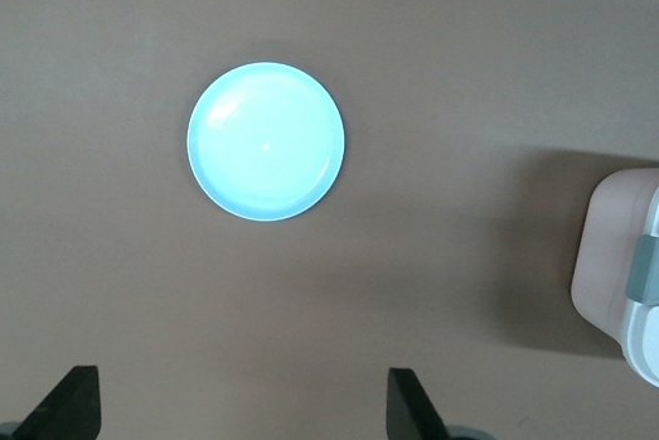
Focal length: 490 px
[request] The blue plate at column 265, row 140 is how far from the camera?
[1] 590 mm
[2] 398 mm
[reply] 1
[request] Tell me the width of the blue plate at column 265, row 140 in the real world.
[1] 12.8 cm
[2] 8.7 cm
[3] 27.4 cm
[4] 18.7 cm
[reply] 4
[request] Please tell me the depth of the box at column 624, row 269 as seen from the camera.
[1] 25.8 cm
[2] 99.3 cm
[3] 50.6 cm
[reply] 3
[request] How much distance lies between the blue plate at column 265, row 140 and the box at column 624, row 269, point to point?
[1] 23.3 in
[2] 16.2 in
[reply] 2
